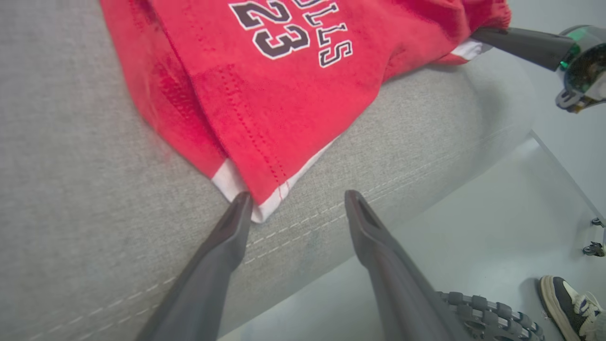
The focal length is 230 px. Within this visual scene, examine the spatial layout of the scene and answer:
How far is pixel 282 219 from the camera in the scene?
0.113m

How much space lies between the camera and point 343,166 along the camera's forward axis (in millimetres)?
133

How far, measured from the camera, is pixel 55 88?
0.257ft

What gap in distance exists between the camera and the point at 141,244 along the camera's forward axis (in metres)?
0.079

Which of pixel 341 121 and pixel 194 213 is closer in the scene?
pixel 194 213

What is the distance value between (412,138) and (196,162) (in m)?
0.145

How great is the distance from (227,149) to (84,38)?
0.072m

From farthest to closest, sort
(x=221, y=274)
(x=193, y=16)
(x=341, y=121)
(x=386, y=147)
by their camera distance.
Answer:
1. (x=386, y=147)
2. (x=341, y=121)
3. (x=193, y=16)
4. (x=221, y=274)

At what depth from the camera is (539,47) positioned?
0.190m

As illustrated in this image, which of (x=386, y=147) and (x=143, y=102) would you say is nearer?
(x=143, y=102)

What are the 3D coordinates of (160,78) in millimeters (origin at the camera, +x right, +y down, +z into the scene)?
(-54, -33, 88)

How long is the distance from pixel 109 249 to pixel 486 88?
0.366 metres

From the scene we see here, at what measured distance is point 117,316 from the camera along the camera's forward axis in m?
0.072

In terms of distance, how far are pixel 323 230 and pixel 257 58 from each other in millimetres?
94

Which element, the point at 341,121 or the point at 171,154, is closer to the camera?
the point at 171,154

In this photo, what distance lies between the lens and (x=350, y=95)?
13.6 cm

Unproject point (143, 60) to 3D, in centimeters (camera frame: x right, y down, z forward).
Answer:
(-6.2, -4.1, 9.0)

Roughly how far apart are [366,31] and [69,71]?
0.472 feet

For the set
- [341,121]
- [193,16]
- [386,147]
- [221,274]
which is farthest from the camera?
[386,147]

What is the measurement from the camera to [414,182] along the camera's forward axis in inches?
6.80

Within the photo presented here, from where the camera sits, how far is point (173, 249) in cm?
8.3

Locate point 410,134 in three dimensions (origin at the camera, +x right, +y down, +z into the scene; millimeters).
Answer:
(79, -23, 170)

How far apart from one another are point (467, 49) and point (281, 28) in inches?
7.73
